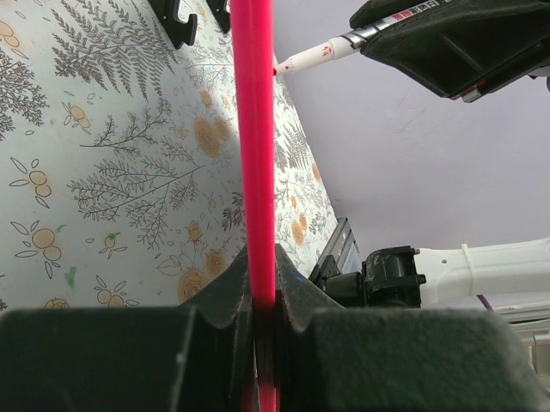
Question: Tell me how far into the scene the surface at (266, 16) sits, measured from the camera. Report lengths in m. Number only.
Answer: 0.050

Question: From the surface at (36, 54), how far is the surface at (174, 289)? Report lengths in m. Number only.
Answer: 0.190

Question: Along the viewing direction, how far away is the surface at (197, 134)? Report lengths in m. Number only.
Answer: 0.357

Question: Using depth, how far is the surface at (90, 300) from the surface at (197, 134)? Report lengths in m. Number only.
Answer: 0.207

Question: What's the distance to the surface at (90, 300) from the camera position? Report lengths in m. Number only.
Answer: 0.205

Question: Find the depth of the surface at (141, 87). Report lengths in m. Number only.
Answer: 0.300

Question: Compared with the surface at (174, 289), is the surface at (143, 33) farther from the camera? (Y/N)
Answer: Y.

